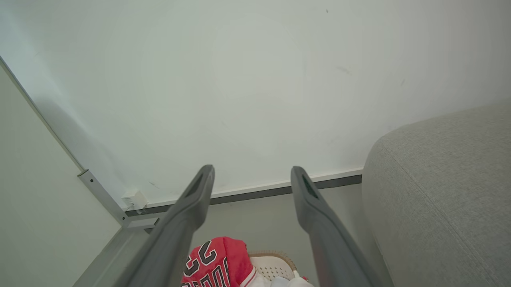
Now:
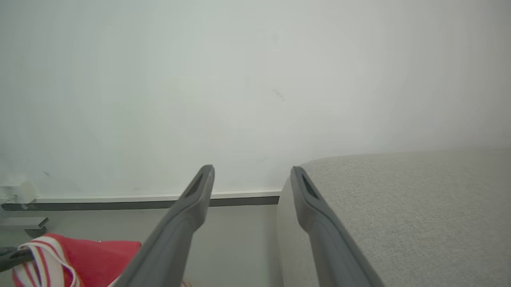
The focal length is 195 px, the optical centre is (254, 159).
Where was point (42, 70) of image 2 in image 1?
[136, 101]
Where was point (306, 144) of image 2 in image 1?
[382, 114]
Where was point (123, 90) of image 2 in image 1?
[199, 101]
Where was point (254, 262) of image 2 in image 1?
hidden
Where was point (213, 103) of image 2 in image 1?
[277, 93]
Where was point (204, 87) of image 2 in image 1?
[267, 81]
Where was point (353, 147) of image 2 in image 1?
[441, 107]
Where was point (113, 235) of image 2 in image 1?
[210, 227]
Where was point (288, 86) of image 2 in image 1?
[352, 57]
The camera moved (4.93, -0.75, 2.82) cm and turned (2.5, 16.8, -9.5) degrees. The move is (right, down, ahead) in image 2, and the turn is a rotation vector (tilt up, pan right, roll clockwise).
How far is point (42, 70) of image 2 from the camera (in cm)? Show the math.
Match in image 1: (136, 101)
Lens distortion: too large to triangulate
Estimated depth ≈ 55.3 cm
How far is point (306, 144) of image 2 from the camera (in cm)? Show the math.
Match in image 1: (382, 114)
Lens distortion: small
With the camera's turn undone = (382, 114) rotated by (-2.5, -16.8, 9.5) degrees = (315, 143)
Disparity in x = 315 - 306 = 9 px, too small to triangulate
Estimated depth ≈ 68.1 cm
